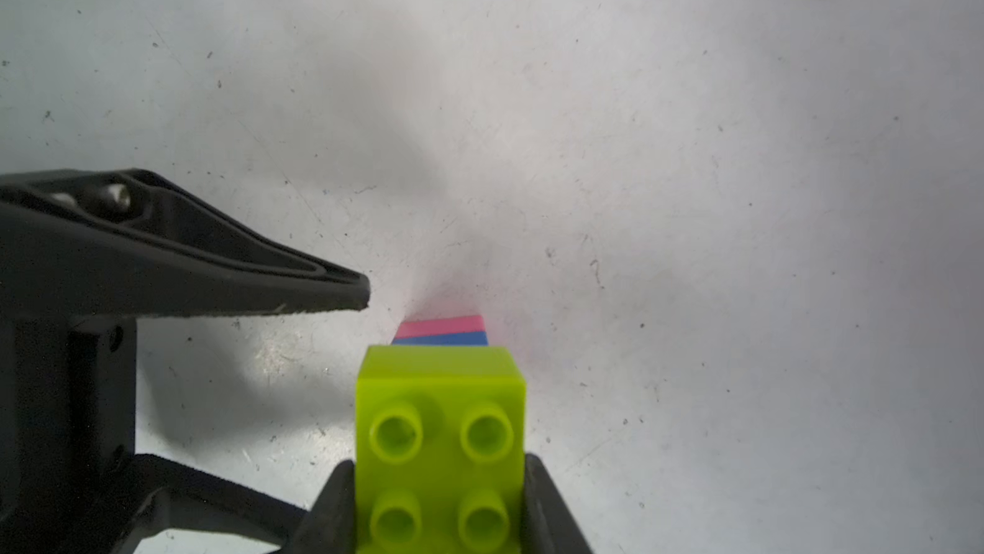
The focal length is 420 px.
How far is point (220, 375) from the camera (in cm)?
16.5
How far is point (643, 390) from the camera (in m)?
0.16
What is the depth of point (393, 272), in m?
0.16
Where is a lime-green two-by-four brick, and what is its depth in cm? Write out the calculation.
Pixel: (441, 400)
Edge pixels: (355, 480), (522, 482)
Apparent size = √((522 − 355)² + (482 − 480)²) = 167 px
Physical size ≈ 3.2 cm
Distance from the camera = focal length × physical size ÷ apparent size = 420 × 3.2 ÷ 167 = 8.0 cm
